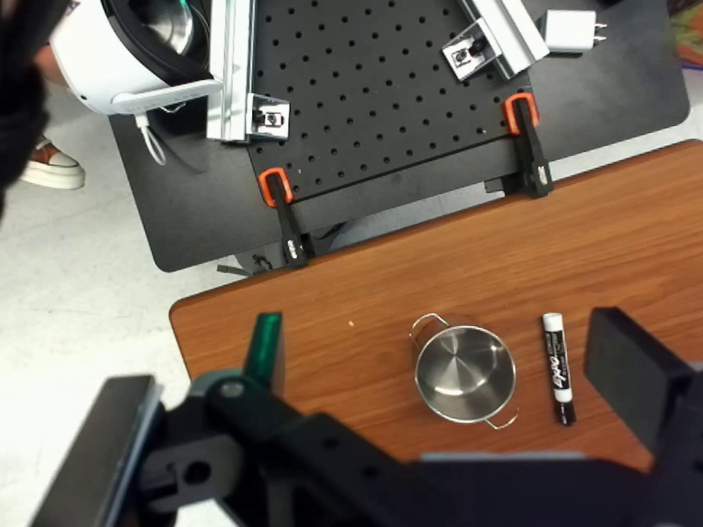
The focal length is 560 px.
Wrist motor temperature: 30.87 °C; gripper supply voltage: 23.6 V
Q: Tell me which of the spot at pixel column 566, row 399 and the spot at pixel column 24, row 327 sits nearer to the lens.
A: The spot at pixel column 566, row 399.
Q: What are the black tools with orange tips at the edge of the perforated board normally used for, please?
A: They are normally used for clamping things firmly in place.
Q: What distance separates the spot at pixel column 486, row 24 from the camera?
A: Approximately 59.2 centimetres.
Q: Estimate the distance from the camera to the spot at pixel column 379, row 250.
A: Approximately 61.7 centimetres.
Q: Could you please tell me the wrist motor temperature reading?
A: 30.87 °C
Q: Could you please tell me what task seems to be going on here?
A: The gripper seems to be getting ready to handle the marker or the small metal pot on the table.
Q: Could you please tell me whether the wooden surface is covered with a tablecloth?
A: No, the wooden surface is not covered with a tablecloth.
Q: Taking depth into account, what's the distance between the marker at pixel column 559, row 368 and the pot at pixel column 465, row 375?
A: Approximately 10.0 centimetres.
